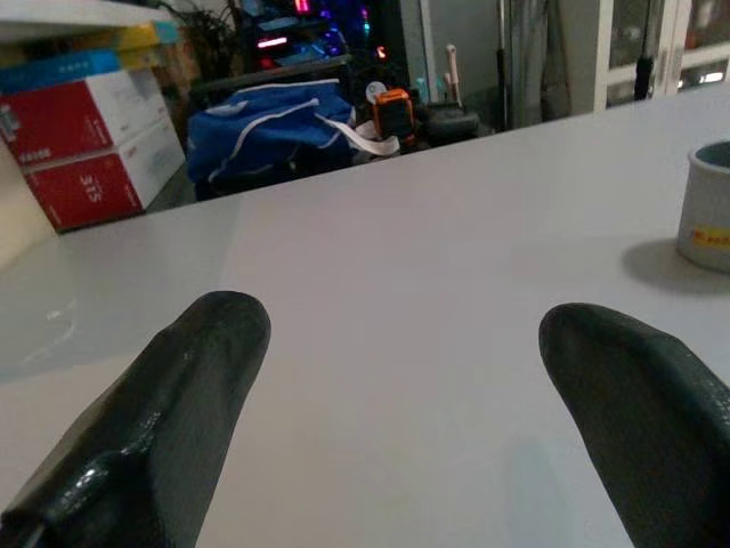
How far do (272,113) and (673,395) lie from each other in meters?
0.725

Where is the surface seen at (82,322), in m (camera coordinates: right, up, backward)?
(-0.261, -0.045, -0.427)

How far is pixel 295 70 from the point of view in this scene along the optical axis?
3.261 feet

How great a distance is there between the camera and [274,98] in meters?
0.747

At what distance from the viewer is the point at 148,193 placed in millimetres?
751

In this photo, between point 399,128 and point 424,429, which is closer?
point 424,429

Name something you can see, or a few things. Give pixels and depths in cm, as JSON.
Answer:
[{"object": "blue bag", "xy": [274, 131], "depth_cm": 71.7}]

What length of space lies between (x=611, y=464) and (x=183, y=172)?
0.944 metres

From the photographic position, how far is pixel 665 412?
66 mm

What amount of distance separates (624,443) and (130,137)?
0.812 meters

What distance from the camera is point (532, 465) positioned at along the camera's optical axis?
0.694 ft

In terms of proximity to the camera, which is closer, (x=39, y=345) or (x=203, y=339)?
(x=203, y=339)

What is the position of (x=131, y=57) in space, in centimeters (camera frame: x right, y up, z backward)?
(-39.2, 36.1, -77.3)

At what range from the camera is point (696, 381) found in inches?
2.57

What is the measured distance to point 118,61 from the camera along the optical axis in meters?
0.751

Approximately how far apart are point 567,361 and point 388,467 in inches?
6.12

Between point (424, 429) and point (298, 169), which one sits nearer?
point (424, 429)

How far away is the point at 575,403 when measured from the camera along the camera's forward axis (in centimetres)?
9.3
